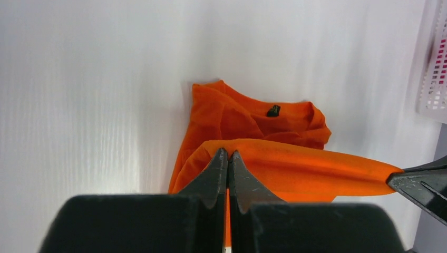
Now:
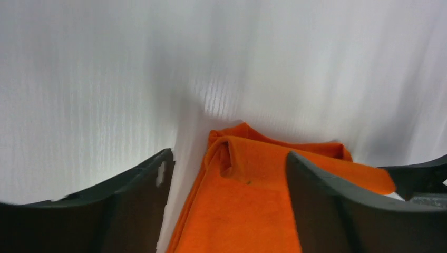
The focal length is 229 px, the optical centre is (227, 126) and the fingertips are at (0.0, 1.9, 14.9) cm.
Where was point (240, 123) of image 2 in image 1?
[217, 80]
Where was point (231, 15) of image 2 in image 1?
out of view
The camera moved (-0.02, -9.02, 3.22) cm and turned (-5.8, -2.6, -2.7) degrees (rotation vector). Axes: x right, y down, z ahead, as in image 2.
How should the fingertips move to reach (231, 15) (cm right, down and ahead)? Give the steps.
In image 1: out of view, so can't triangulate
Depth by eye ≈ 18.8 cm
Right of the camera = (x - centre x) · depth / focal length = (231 - 227) · 18.8 / 229 = 0.3 cm
Down from the camera = (y - centre y) · depth / focal length = (15 - 126) · 18.8 / 229 = -9.1 cm
From the fingertips = (right, down, depth) - fingertips = (0.3, -9.1, 18.8) - (0.0, 1.9, 14.9) = (0.3, -11.0, 3.9) cm
Would the fingertips close on that exact spot? no
